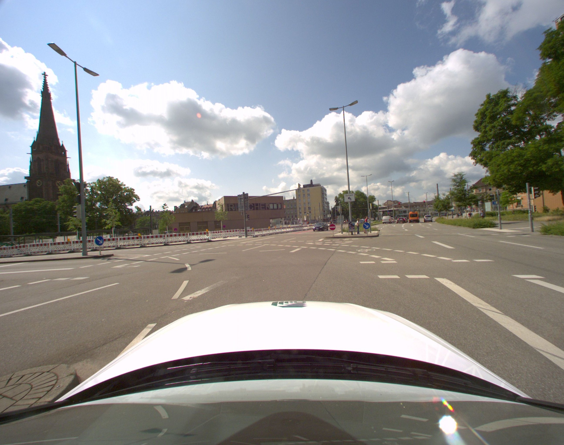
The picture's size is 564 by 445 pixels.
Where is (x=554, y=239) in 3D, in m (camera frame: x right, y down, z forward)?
(14.06, 0.94, 11.05)

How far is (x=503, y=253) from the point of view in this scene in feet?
26.2

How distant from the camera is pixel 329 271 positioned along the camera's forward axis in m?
6.35

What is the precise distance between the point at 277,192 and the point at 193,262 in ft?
62.9

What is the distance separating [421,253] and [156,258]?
494 inches

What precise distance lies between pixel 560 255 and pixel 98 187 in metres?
88.8

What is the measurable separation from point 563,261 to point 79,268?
1752 cm

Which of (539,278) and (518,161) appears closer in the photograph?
(539,278)

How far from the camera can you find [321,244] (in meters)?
14.1

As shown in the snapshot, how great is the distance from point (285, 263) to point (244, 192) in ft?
74.9

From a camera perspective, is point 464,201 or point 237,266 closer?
point 237,266

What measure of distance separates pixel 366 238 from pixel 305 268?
11.2 meters

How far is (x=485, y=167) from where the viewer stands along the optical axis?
95.0 ft

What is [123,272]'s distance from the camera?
24.2 ft

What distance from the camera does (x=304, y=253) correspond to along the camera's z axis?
10.2 meters

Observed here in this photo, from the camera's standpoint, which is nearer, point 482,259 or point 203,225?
point 482,259

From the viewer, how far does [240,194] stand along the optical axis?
1181 inches

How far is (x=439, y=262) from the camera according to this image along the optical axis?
6.95 metres

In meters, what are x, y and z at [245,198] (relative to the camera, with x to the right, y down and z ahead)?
(-5.65, -3.18, 29.37)

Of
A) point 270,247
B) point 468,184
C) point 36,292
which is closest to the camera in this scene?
point 36,292

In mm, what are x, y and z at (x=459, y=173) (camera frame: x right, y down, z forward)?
(21802, -5934, 26541)

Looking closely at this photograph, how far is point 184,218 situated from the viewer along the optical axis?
3736cm

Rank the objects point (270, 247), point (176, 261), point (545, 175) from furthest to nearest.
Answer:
point (545, 175), point (270, 247), point (176, 261)
